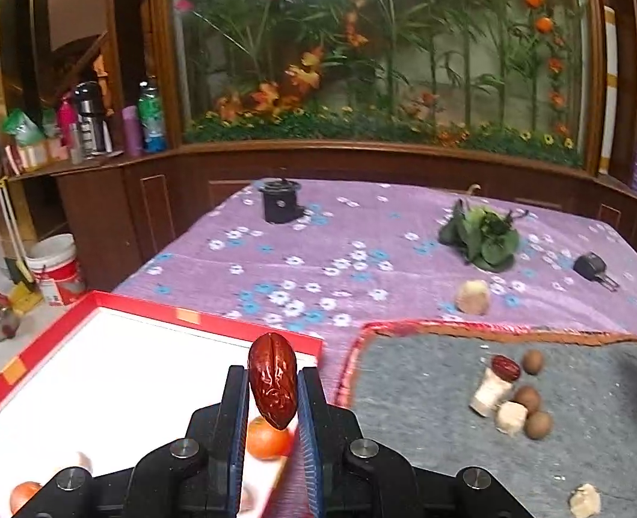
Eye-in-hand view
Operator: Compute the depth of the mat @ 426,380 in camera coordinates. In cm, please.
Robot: about 30.4cm
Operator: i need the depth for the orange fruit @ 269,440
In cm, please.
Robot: about 22.4cm
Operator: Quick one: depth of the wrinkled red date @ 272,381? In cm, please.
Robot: about 11.1cm
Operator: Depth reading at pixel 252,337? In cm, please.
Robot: about 33.6cm
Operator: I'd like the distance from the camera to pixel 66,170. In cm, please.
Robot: about 139.3cm
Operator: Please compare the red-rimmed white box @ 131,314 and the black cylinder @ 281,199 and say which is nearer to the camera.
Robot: the red-rimmed white box
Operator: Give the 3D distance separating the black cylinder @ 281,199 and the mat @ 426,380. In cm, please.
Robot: about 40.4cm
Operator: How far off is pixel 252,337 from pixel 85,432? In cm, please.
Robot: about 17.4cm
